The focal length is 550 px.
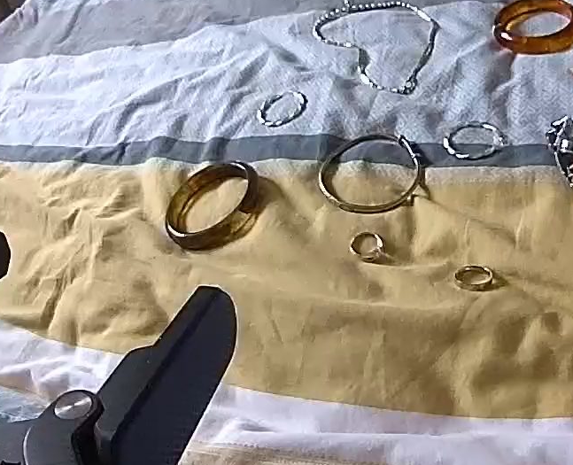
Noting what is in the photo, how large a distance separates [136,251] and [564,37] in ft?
1.20

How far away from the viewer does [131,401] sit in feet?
0.27

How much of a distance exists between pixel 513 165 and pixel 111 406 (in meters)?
0.30

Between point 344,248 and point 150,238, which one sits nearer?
point 344,248

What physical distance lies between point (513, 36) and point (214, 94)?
26.5cm

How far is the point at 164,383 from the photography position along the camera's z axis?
0.297ft

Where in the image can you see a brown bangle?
(212, 216)

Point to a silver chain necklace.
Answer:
(378,42)

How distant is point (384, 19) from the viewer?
471 millimetres

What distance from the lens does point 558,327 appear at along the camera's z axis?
0.24 m

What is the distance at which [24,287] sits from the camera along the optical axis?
42.2 cm

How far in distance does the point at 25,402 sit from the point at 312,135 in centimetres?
28.4

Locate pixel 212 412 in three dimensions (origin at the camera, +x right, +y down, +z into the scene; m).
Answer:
(-0.044, 0.097, 0.286)

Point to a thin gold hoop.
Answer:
[369,170]

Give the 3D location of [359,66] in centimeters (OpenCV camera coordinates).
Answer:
(5.8, -13.7, 43.7)

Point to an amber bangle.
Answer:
[538, 26]

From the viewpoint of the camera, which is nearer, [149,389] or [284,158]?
[149,389]

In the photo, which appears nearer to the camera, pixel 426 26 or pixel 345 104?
pixel 345 104

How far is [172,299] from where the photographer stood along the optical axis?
1.141 feet

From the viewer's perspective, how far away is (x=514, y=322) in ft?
0.82

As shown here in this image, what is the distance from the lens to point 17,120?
0.62 metres
